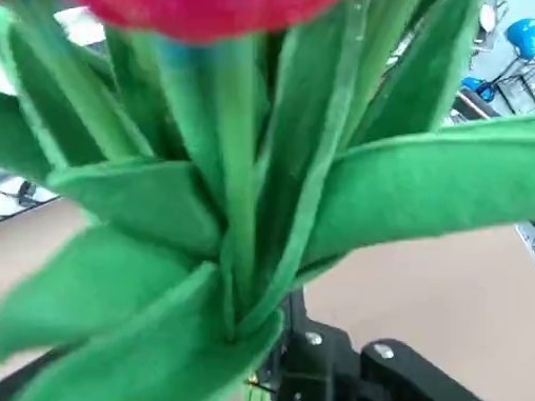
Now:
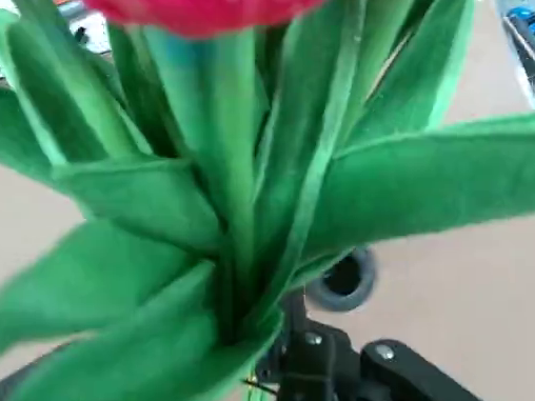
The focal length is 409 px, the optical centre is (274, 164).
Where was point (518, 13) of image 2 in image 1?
[469, 83]
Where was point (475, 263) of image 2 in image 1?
[472, 366]
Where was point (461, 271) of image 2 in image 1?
[459, 377]
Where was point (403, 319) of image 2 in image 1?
out of view
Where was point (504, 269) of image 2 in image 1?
[506, 368]
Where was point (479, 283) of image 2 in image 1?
[482, 389]
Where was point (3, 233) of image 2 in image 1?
out of view
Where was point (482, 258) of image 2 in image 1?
[479, 359]
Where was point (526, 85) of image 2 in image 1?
hidden
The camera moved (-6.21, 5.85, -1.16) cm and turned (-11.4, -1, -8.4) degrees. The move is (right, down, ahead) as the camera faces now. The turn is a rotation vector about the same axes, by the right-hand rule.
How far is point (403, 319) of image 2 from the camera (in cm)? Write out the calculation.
Match in image 1: out of view, so can't triangulate
Depth by eye: about 66.6 cm
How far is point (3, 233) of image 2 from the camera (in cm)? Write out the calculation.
Match in image 1: out of view, so can't triangulate
Depth by eye: about 62.2 cm
